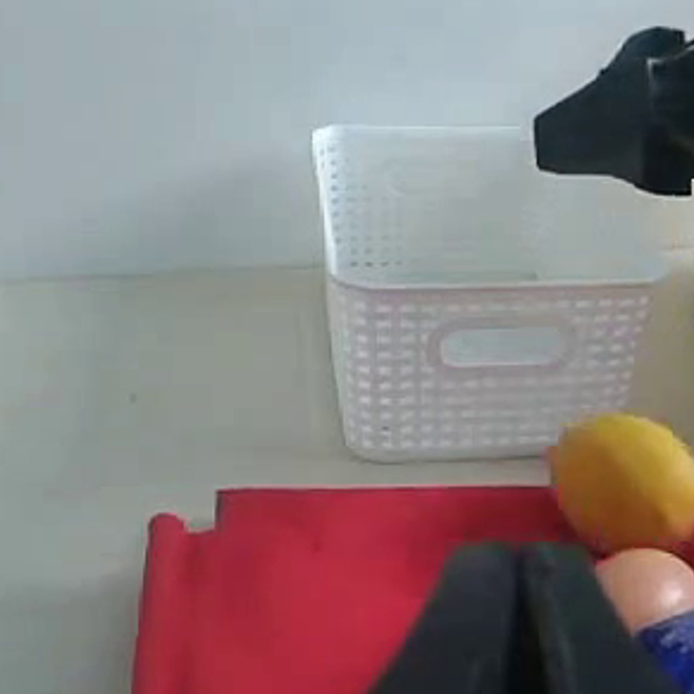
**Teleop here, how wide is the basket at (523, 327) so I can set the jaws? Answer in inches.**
roughly 5.3 inches

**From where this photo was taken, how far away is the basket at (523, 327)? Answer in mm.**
roughly 489 millimetres

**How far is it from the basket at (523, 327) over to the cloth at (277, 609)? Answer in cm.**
roughly 15.2 centimetres

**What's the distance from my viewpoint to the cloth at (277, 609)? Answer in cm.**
roughly 41.1 centimetres

